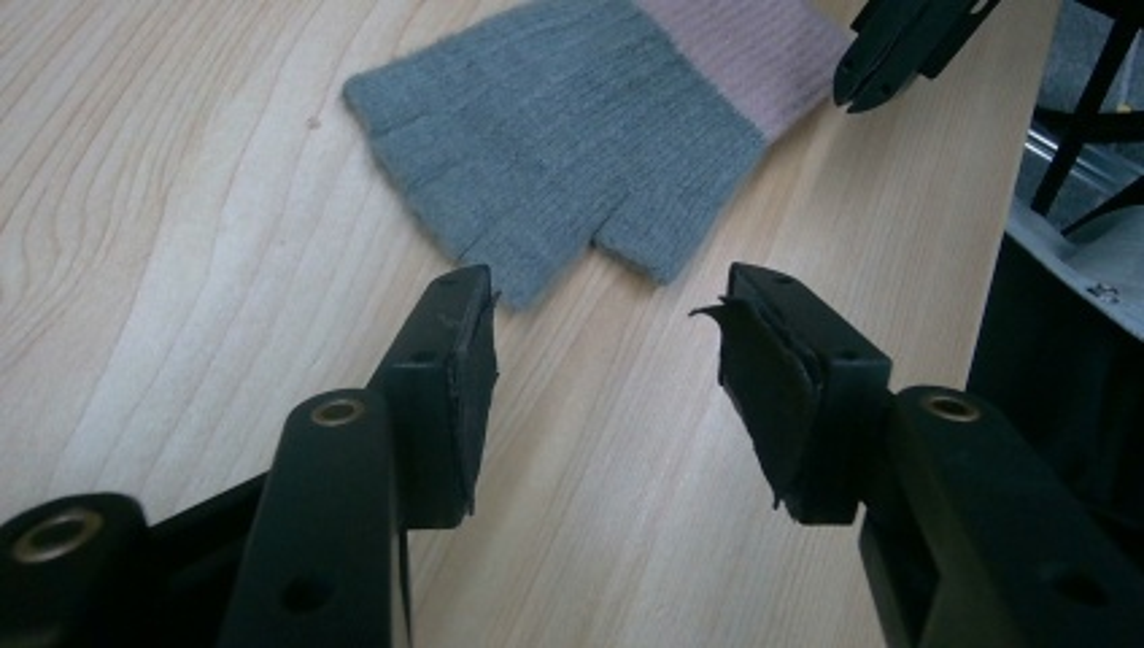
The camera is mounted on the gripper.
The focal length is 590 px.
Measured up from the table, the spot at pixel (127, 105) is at 0 mm.
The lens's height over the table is 173 mm.
